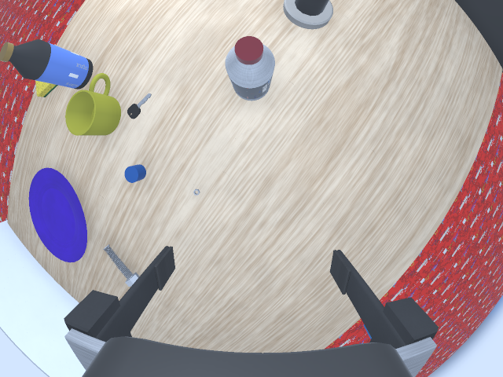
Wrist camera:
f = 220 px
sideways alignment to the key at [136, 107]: left 21 centimeters
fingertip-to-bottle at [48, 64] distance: 43 centimeters
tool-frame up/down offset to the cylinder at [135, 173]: up 4 centimeters
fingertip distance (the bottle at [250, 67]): 20 centimeters
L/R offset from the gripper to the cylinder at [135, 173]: left 20 centimeters
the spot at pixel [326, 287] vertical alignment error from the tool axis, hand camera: down 20 centimeters
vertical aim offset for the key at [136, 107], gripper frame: up 15 centimeters
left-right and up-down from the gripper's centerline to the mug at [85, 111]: left 32 centimeters, up 16 centimeters
